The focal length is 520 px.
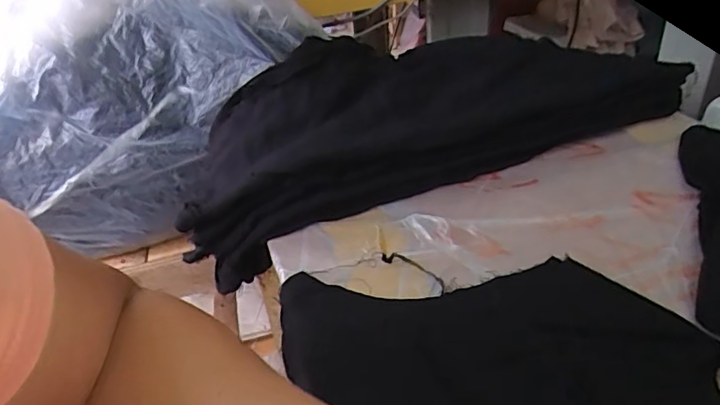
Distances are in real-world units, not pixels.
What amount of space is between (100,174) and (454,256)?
51.5 centimetres

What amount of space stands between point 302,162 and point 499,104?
0.23 meters

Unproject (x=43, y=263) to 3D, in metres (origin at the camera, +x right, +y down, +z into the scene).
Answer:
(-0.121, 0.023, 0.199)

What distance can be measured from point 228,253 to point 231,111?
0.785ft

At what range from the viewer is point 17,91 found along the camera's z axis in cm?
66.2

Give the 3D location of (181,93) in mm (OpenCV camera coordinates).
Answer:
(-253, -154, 737)

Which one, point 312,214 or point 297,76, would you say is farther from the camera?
point 297,76

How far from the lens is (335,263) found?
1.481ft

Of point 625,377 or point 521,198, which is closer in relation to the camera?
point 625,377

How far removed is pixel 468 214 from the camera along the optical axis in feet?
1.62

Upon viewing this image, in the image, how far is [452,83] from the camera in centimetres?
63.7

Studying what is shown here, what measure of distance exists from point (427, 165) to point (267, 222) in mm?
169

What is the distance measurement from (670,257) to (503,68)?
31.1cm

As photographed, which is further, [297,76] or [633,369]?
[297,76]

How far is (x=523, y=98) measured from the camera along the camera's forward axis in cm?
57.2

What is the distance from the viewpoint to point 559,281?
0.41 metres

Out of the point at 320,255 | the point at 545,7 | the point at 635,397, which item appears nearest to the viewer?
the point at 635,397

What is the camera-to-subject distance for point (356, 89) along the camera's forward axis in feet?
2.12

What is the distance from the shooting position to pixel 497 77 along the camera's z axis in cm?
62.4

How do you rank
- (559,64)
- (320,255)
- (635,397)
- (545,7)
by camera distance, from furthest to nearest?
(545,7) → (559,64) → (320,255) → (635,397)

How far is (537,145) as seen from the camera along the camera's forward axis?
1.804 feet

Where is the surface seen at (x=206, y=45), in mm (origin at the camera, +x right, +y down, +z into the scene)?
(-210, -216, 714)

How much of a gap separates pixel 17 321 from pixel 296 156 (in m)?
0.35
